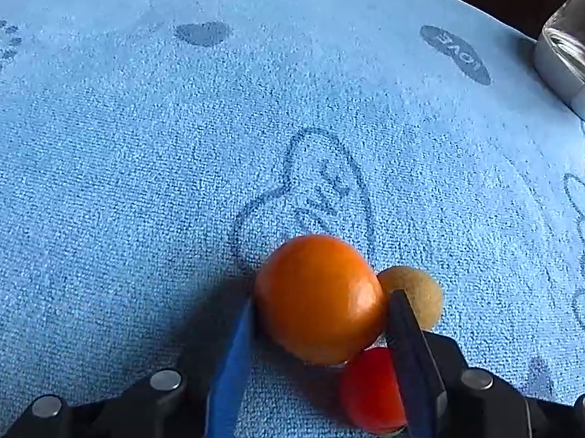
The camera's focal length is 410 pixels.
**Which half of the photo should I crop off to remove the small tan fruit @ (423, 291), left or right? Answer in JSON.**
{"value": "right"}

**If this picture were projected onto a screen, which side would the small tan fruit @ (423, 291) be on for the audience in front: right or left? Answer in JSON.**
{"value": "right"}

